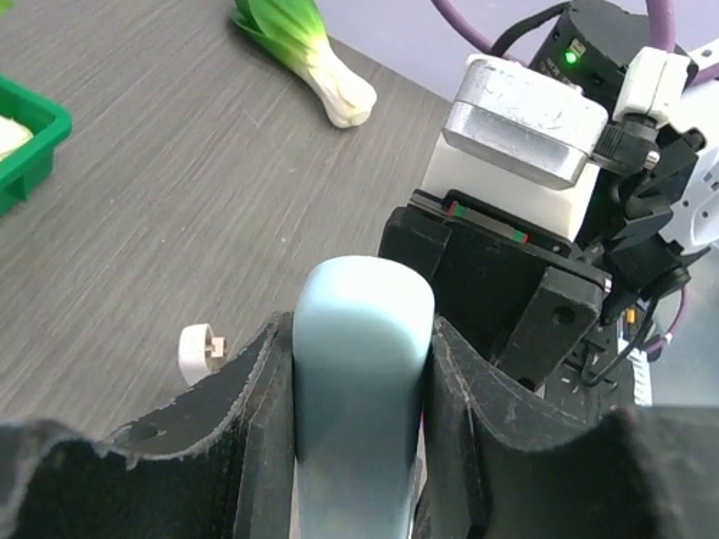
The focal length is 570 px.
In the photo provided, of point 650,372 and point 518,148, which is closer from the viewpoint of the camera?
point 518,148

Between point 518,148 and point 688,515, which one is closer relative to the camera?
point 688,515

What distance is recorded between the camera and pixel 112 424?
0.39m

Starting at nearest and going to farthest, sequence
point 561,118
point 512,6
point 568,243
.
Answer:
point 561,118
point 568,243
point 512,6

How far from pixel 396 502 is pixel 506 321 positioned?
0.11 meters

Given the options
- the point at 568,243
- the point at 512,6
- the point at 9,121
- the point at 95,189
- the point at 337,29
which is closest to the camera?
the point at 568,243

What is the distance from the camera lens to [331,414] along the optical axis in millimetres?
120

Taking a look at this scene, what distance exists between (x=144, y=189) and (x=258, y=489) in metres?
0.47

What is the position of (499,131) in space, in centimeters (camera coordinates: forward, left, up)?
(15.9, -4.0, 3.9)

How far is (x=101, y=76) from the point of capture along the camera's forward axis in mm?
570

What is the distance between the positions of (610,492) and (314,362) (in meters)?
0.08

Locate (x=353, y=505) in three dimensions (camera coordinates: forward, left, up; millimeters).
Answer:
(132, 1, -55)

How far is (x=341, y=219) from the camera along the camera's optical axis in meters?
0.58

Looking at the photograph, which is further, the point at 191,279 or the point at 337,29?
the point at 337,29

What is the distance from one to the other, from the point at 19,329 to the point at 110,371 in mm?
69

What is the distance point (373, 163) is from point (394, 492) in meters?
0.55

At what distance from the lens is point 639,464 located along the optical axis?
0.04 meters

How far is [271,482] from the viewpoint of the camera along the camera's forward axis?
0.312 ft

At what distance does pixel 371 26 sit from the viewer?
78.9cm

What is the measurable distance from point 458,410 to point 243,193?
0.49 meters

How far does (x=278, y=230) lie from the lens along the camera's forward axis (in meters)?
0.54

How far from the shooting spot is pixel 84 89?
1.806 feet

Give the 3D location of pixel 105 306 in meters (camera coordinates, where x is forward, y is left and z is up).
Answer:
(0.433, 0.193, -0.028)
